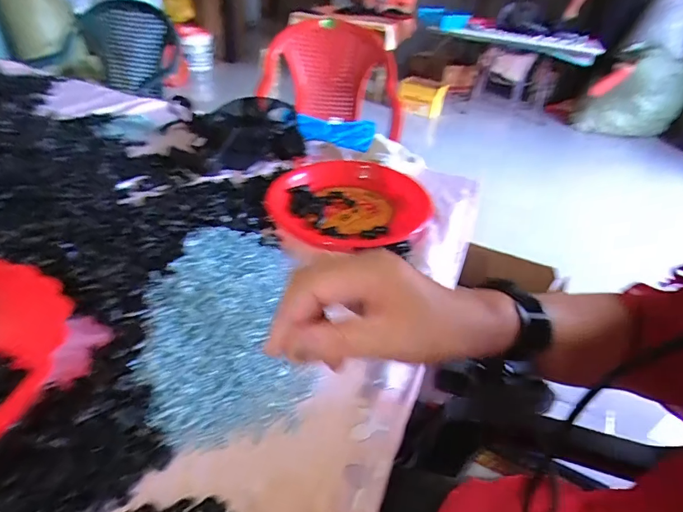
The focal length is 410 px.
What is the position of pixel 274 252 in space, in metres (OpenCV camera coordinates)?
(-0.094, -0.005, 0.567)

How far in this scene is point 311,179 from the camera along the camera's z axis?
0.72 m

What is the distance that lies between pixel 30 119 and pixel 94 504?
2.163 ft

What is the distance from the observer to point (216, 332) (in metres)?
0.42

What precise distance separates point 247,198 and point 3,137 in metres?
0.38

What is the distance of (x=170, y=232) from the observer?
536mm

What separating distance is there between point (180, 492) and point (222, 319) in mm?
166

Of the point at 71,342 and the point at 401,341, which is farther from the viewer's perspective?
the point at 71,342

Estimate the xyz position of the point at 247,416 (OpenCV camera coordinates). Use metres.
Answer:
(-0.085, 0.145, 0.368)

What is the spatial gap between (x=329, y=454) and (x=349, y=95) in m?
1.41

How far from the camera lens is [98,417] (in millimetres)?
339

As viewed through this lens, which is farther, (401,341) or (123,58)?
(123,58)

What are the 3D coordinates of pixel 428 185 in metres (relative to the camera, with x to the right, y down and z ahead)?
(0.184, -0.149, 0.860)

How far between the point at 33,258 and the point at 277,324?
0.39 meters

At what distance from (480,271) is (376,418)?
2.732 feet

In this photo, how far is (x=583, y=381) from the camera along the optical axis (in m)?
0.35

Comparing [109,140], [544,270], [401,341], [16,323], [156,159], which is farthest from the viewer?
[544,270]

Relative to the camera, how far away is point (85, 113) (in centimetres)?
91.0

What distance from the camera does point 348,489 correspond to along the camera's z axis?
33.3 centimetres

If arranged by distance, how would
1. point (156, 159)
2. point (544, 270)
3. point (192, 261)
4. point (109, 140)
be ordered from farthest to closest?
1. point (544, 270)
2. point (109, 140)
3. point (156, 159)
4. point (192, 261)

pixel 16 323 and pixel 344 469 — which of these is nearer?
pixel 344 469

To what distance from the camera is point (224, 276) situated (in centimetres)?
49.3

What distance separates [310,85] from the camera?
1.52 metres
